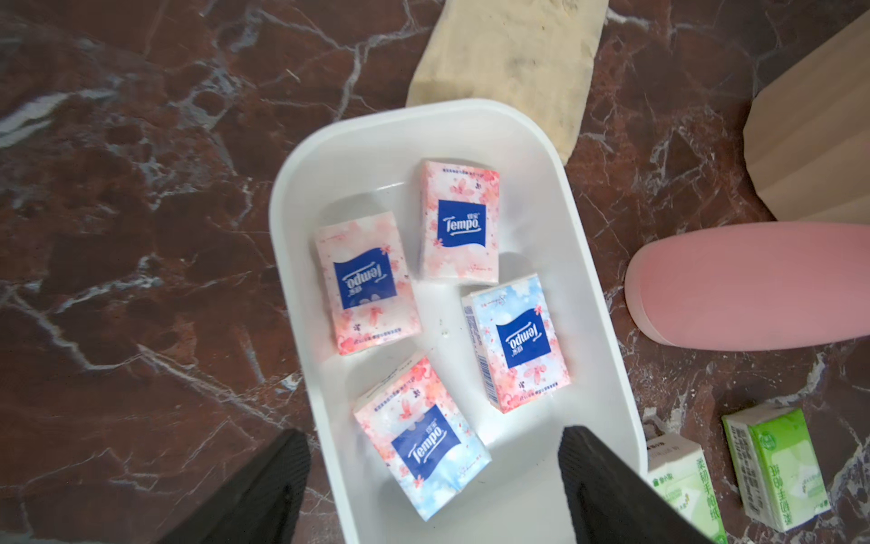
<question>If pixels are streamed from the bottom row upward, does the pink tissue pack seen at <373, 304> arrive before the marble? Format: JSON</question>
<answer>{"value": "yes"}</answer>
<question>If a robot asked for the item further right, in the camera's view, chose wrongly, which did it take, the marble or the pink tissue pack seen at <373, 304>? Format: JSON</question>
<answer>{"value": "the marble"}</answer>
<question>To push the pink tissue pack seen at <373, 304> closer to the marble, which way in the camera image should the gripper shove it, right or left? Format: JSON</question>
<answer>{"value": "left"}</answer>
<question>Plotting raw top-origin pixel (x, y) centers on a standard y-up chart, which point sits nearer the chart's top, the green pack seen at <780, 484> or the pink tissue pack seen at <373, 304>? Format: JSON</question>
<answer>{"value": "the green pack"}</answer>
